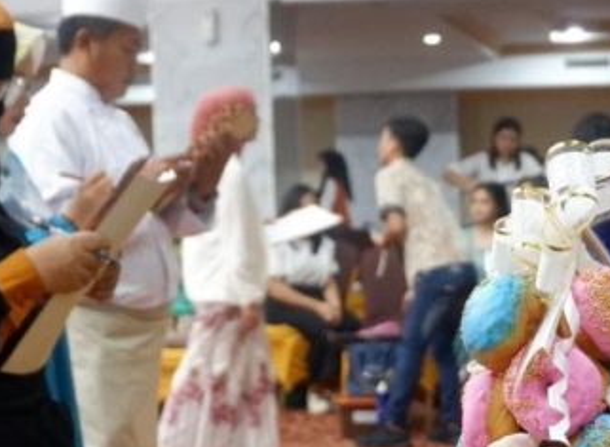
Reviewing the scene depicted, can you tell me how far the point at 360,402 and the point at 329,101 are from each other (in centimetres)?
965

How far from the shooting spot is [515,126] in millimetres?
9283

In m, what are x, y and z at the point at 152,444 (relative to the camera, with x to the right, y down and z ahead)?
(-0.31, 0.45, 2.97)

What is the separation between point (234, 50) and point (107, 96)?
15.0 ft

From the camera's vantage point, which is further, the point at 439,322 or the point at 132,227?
the point at 439,322

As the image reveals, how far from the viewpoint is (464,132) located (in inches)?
610

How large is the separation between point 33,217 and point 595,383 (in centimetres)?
167

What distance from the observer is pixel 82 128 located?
2882 millimetres

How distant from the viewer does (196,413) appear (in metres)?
5.14

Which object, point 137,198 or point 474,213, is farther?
point 474,213

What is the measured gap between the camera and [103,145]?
2.90 meters

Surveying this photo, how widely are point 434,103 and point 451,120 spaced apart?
0.25 m

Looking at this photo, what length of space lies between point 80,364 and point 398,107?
1202cm

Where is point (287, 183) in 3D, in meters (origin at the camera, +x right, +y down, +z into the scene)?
(-0.09, -0.21, 7.83)

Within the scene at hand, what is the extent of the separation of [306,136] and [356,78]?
205 centimetres

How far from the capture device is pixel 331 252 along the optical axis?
303 inches

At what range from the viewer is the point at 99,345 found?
114 inches

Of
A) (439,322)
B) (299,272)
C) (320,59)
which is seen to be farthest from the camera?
(320,59)

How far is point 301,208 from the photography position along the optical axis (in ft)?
24.5

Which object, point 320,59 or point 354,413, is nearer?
point 354,413

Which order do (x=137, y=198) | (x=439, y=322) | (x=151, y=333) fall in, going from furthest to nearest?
1. (x=439, y=322)
2. (x=151, y=333)
3. (x=137, y=198)

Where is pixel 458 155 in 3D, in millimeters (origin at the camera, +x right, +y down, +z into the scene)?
(1585, -705, 14988)

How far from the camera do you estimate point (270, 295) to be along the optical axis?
24.0 ft
